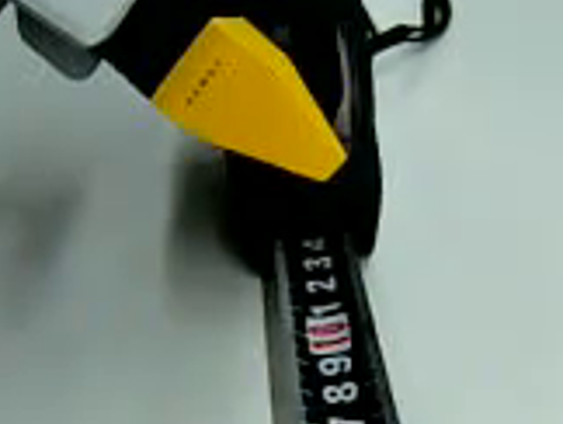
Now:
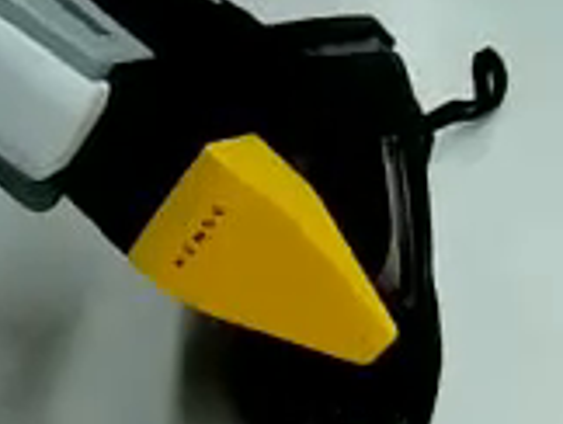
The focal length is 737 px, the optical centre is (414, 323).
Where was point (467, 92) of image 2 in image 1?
[415, 20]
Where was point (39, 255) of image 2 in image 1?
[44, 149]
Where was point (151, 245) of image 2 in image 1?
[170, 88]
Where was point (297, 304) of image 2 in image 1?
[273, 134]
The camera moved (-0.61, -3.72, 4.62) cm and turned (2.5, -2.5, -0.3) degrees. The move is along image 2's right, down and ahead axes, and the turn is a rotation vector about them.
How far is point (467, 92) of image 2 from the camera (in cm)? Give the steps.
Same point in image 1: (415, 20)
Lens distortion: too large to triangulate
Estimated depth ≈ 33.5 cm
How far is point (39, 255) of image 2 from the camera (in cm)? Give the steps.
Same point in image 1: (44, 149)
Lens distortion: too large to triangulate
Estimated depth ≈ 25.0 cm
